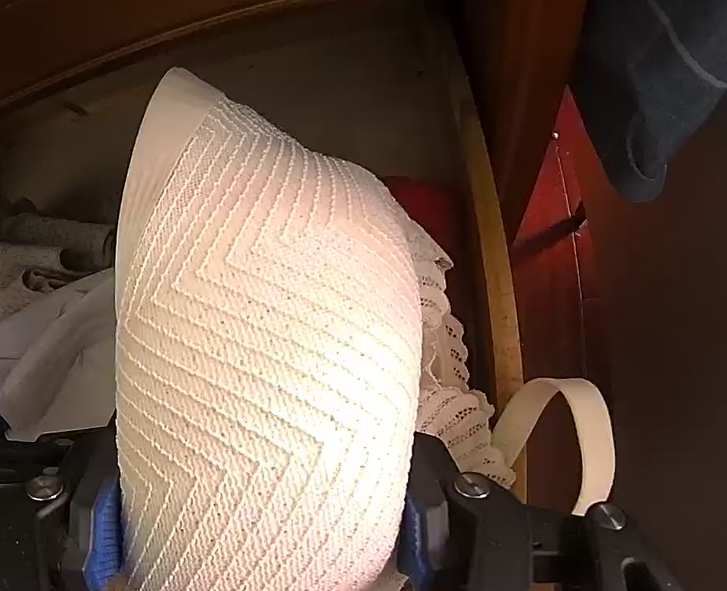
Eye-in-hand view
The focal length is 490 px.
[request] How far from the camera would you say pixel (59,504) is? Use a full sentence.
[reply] The range from the camera to pixel (59,504) is 6.9 centimetres.
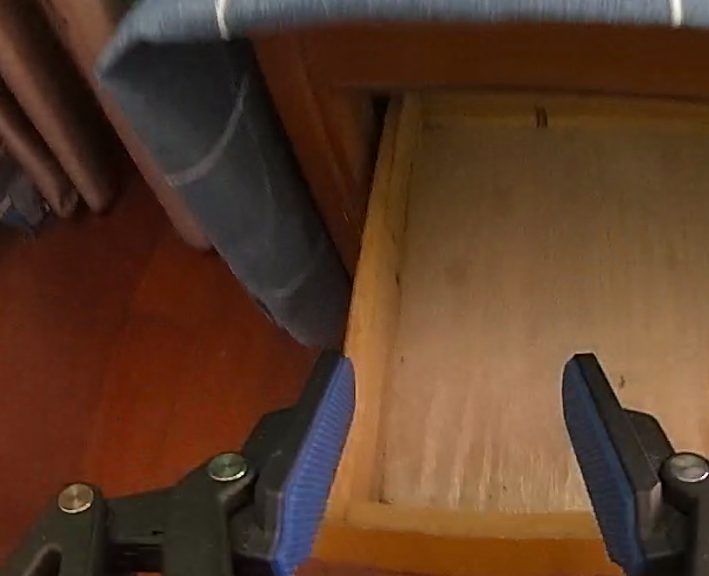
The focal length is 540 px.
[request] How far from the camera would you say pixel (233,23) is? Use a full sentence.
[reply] The range from the camera to pixel (233,23) is 13.5 centimetres.
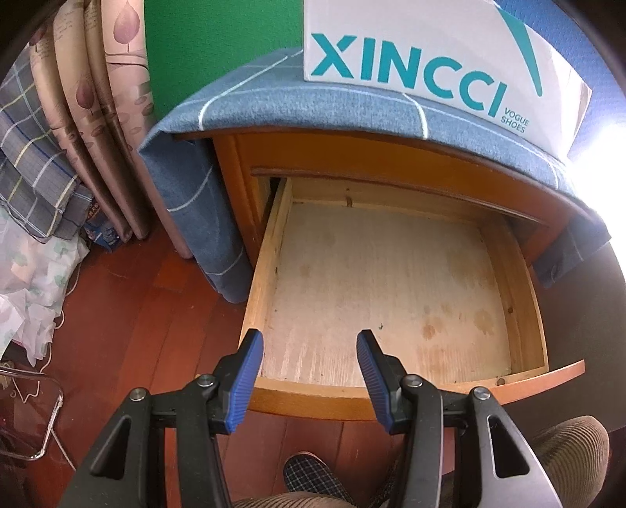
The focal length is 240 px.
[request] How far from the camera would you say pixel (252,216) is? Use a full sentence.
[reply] The range from the camera to pixel (252,216) is 26.4 centimetres.
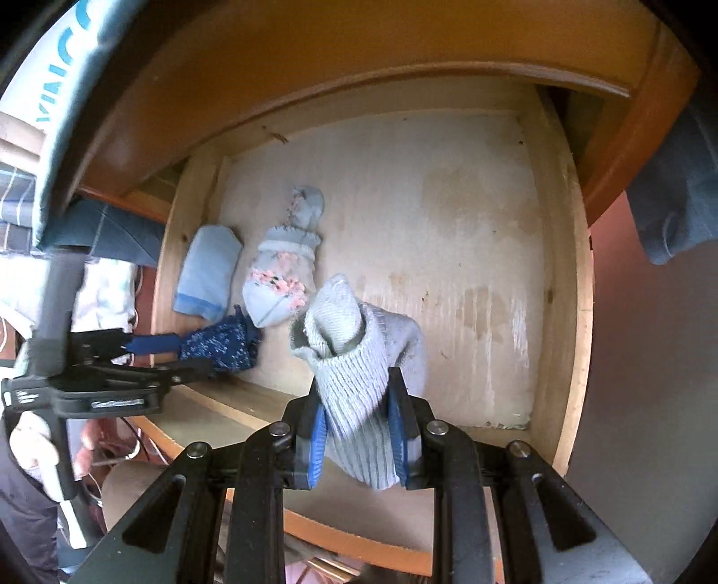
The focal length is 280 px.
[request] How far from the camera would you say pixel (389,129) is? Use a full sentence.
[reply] The range from the camera to pixel (389,129) is 24.6 centimetres.
